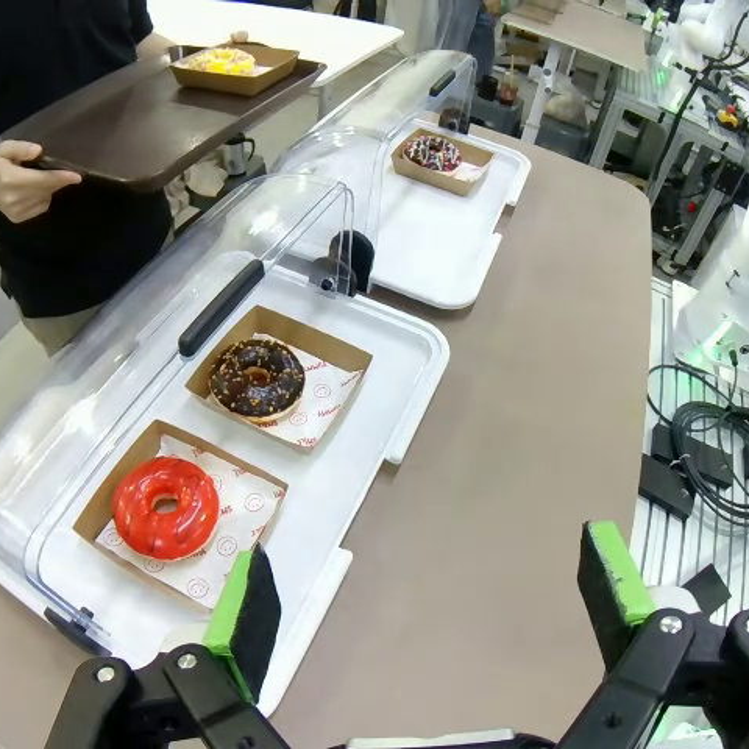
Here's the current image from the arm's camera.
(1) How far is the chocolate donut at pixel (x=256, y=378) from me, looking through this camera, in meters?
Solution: I'd say 0.534 m.
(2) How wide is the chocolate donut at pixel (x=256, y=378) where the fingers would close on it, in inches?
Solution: I'd estimate 3.6 in.
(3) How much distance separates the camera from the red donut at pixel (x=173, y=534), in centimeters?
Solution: 42.1 cm from the camera.
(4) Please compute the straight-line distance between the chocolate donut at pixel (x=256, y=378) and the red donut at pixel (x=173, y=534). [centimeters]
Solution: Estimated: 17.5 cm.
